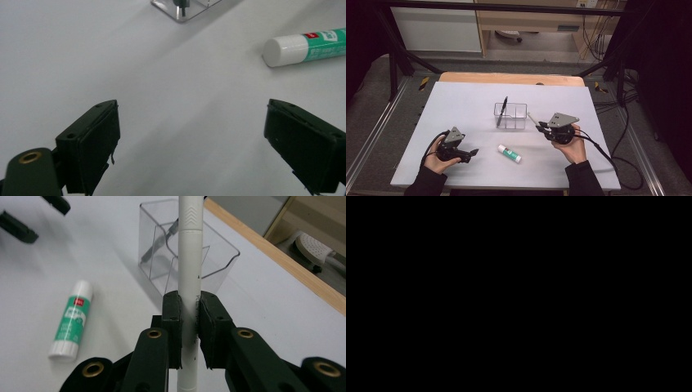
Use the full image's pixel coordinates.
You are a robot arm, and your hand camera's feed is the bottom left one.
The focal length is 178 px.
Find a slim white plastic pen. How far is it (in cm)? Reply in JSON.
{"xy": [189, 257], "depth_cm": 8.8}
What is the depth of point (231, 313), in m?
0.271
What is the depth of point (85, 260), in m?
0.285
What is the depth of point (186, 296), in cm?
9.2
